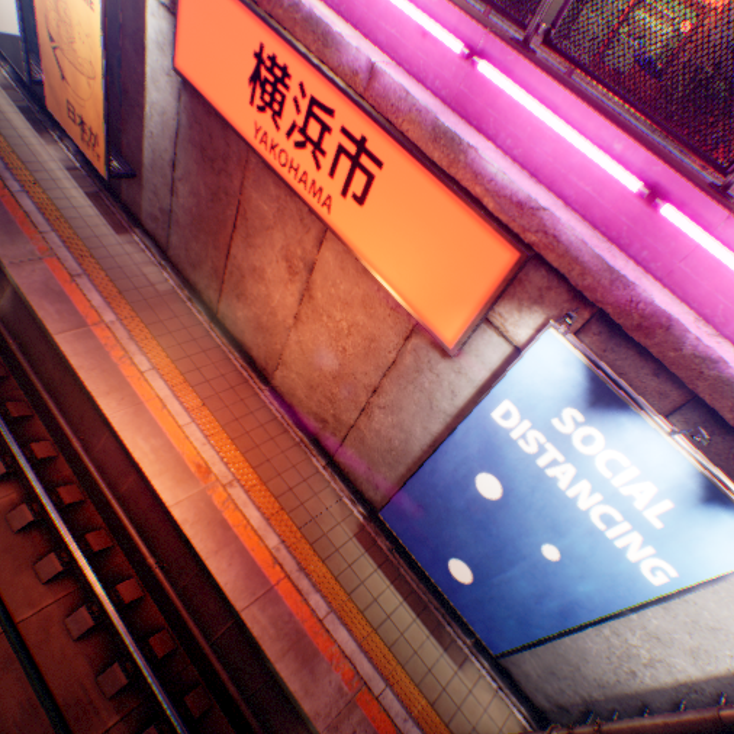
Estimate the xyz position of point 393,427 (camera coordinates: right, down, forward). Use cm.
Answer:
(45, 97, 738)

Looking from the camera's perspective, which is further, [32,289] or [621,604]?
[32,289]

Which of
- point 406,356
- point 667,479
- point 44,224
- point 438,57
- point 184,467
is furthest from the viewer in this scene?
point 44,224

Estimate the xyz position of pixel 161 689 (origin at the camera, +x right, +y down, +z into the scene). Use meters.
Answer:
(-2.96, 4.69, 6.75)

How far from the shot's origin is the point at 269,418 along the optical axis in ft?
30.6

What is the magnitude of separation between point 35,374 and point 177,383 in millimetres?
2731

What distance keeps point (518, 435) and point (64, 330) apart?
843cm

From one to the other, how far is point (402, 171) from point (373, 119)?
71 cm

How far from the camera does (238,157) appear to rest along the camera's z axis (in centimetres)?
786

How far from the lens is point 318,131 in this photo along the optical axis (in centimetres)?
625

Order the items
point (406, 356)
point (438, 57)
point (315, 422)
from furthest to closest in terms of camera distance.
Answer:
point (315, 422) > point (406, 356) > point (438, 57)

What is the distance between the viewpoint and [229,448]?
28.2 feet

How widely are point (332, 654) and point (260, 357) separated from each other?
216 inches

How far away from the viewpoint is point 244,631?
724cm

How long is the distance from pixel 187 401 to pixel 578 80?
12457 millimetres

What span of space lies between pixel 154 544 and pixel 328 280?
213 inches

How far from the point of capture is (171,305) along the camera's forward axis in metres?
10.3

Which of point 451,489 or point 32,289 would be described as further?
point 32,289

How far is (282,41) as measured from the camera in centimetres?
618

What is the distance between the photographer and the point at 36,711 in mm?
6455

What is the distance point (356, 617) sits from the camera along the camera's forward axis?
7.45 meters

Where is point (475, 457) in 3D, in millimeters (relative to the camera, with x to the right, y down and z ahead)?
(1315, 1099, 5502)

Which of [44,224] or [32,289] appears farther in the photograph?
[44,224]
